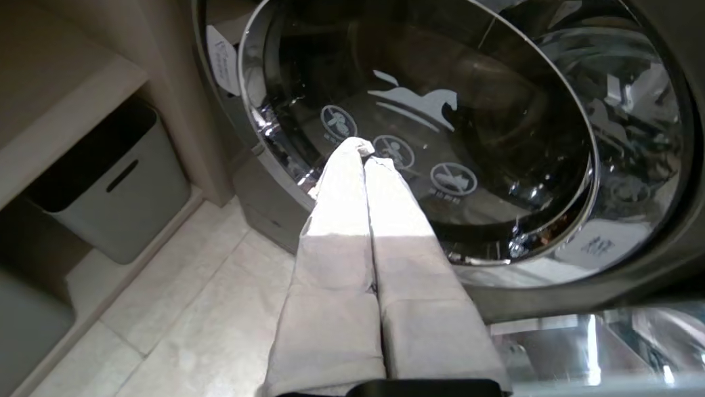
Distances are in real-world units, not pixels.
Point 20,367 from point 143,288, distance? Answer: ~27.0 centimeters.
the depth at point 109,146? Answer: ~82.3 centimeters.
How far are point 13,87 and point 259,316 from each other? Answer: ~64.6 centimeters.
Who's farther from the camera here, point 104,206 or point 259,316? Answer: Point 259,316.
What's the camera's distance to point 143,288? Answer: ~99.4 centimeters.
